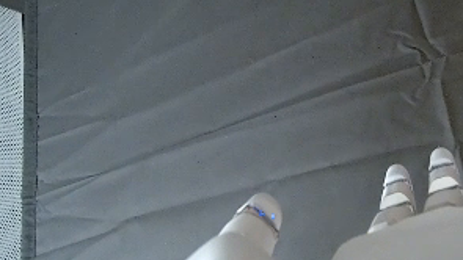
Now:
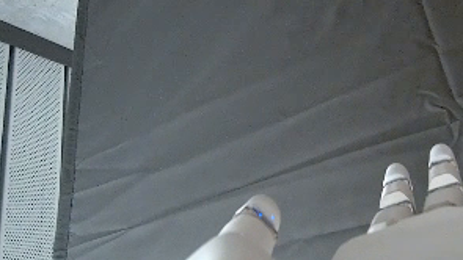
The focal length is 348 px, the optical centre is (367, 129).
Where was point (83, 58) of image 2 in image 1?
[37, 0]
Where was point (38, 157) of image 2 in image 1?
[0, 105]
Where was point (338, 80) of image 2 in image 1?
[309, 21]
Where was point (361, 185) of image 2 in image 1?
[334, 126]
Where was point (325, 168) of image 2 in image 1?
[297, 110]
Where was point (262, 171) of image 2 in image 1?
[234, 114]
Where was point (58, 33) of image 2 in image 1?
out of view
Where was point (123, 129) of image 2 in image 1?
[86, 74]
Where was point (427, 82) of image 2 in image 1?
[400, 22]
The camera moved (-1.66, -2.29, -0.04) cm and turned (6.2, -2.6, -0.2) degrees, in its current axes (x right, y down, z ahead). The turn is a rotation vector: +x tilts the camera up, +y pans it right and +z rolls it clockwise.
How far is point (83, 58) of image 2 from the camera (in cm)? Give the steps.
In image 1: (37, 0)
Lens distortion: small, but non-square pixels can throw off triangulation
Depth by eye: about 74.3 cm
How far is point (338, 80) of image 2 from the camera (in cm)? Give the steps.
In image 1: (309, 21)
Lens distortion: small, but non-square pixels can throw off triangulation
Depth by eye: about 54.4 cm
